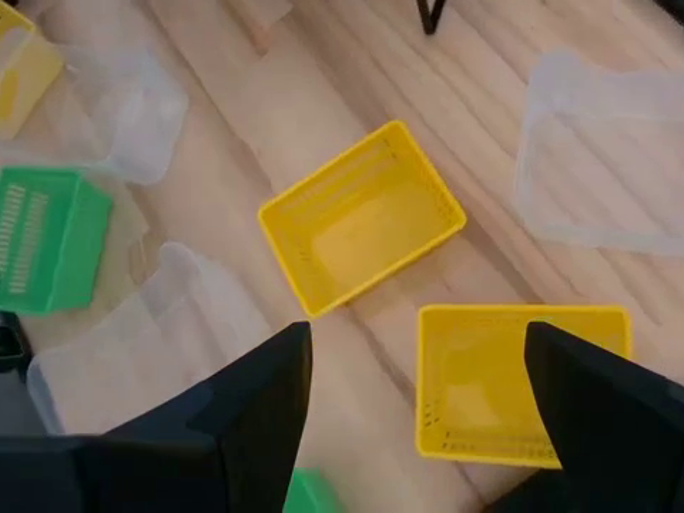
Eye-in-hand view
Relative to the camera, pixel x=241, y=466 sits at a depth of 7 centimeters.
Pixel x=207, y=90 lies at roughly 54 centimeters from the camera.
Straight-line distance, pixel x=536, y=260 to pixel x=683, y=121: 17 centimeters.
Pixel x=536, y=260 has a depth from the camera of 39 centimeters.
